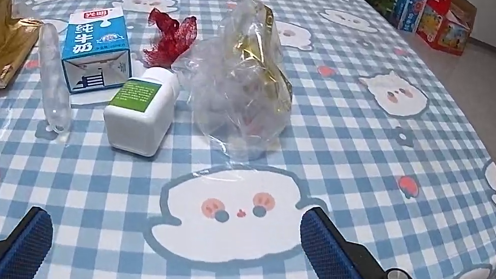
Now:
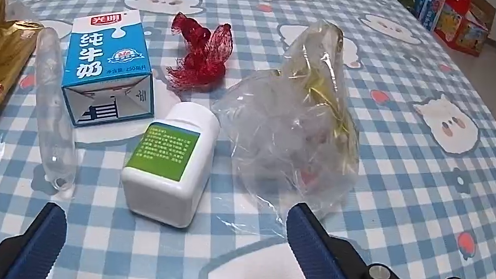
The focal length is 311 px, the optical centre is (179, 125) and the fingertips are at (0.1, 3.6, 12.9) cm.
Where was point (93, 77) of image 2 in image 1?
[85, 52]
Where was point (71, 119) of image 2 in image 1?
[68, 87]
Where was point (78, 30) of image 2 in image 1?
[74, 22]
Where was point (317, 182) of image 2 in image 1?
[255, 124]
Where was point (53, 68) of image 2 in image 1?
[53, 52]
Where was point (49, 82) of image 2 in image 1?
[50, 63]
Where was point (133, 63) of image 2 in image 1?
[116, 43]
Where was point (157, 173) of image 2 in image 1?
[128, 107]
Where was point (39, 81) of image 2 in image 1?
[42, 62]
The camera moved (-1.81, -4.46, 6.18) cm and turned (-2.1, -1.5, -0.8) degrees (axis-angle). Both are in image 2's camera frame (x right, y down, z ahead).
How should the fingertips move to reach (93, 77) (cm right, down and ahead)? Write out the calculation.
Same point in image 1: (85, 52)
Lens distortion: too large to triangulate
Estimated depth ≈ 20.5 cm
Right of the camera ≈ -5.9 cm
Down from the camera ≈ -3.3 cm
Offset = (right, down, depth) - fingertips = (-5.9, -3.3, 20.5) - (0.1, 3.6, 12.9) = (-6.0, -6.9, 7.6) cm
Between the fingers? no
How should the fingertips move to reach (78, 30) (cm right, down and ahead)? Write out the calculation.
Same point in image 1: (74, 22)
Lens distortion: too large to triangulate
Estimated depth ≈ 25.6 cm
Right of the camera ≈ -9.0 cm
Down from the camera ≈ -8.4 cm
Offset = (right, down, depth) - fingertips = (-9.0, -8.4, 25.6) - (0.1, 3.6, 12.9) = (-9.1, -12.0, 12.7) cm
Between the fingers? no
